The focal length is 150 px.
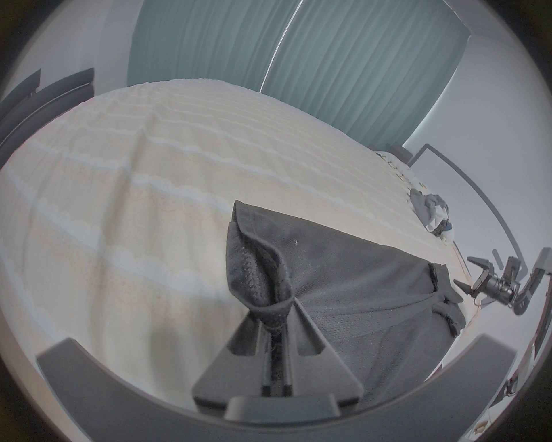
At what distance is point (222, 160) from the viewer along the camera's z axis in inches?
6.96

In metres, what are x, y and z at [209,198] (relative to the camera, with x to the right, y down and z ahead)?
(-0.063, -0.021, 0.133)

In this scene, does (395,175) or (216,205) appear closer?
(216,205)

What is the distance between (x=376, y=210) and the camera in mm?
284

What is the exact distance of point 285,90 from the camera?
112.1cm

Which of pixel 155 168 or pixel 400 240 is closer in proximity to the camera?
pixel 155 168

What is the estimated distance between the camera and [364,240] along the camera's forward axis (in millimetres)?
186

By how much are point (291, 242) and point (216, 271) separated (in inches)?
2.71

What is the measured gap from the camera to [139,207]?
97 mm

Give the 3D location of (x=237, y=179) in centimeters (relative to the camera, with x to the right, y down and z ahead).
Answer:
(-4.3, -4.7, 16.5)

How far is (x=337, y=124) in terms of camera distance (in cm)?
132.2

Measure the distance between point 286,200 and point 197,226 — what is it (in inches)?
4.05

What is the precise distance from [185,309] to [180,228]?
61 mm

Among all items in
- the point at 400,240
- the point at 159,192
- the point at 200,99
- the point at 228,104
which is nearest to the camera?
the point at 159,192

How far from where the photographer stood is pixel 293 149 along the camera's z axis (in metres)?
0.293

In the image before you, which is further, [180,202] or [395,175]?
[395,175]

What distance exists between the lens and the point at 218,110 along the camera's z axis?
30.0cm

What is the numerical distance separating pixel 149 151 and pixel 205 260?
153 millimetres

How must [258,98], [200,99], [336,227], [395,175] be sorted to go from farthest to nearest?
[395,175] > [258,98] > [200,99] > [336,227]

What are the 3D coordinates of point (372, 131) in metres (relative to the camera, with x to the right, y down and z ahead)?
(1.080, -0.999, 1.325)

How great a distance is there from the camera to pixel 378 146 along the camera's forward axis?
1465 millimetres

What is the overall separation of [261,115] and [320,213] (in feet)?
1.296

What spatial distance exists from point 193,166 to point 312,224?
148 mm
